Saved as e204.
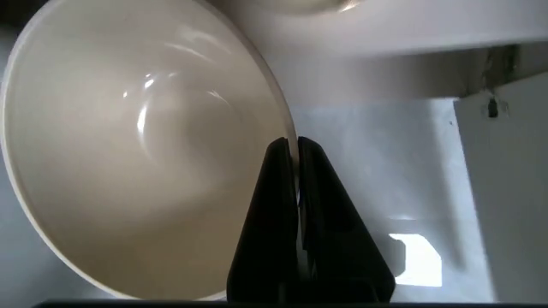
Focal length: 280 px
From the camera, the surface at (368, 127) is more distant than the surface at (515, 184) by 26.6 centimeters.
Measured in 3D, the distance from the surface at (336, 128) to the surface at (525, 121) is 34.6 centimeters.
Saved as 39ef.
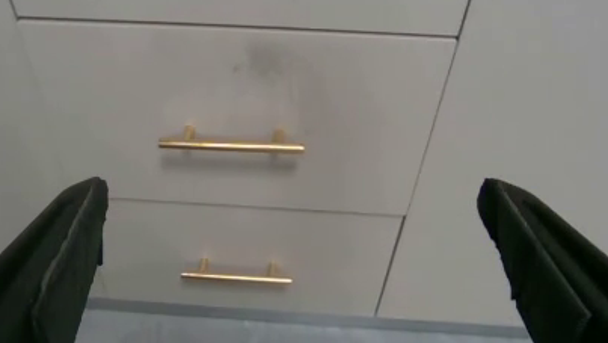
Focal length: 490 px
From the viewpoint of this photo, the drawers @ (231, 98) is 49.0 centimeters away.
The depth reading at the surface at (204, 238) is 62.7 centimeters.
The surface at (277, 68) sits 46.8 centimeters from the camera.
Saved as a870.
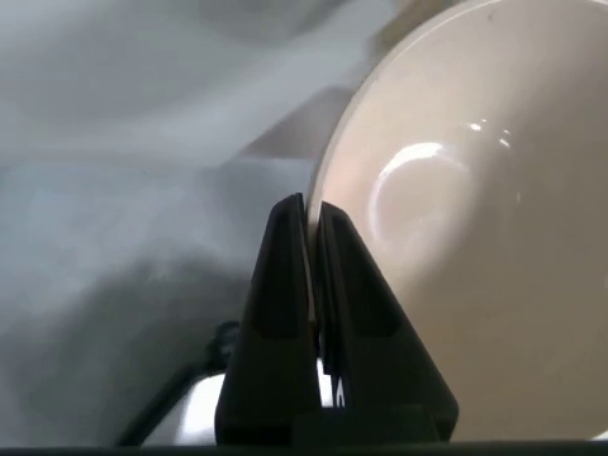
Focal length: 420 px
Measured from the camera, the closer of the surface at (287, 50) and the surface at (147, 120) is the surface at (287, 50).
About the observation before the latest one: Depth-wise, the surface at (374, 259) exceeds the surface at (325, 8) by 21.8 centimeters.
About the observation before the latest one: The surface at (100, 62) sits 46.6 centimeters from the camera.
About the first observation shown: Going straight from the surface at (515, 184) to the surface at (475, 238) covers 28.8 centimeters.
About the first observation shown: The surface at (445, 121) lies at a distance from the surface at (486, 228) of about 23.6 centimeters.
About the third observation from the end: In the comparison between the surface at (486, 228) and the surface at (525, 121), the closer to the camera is the surface at (525, 121).
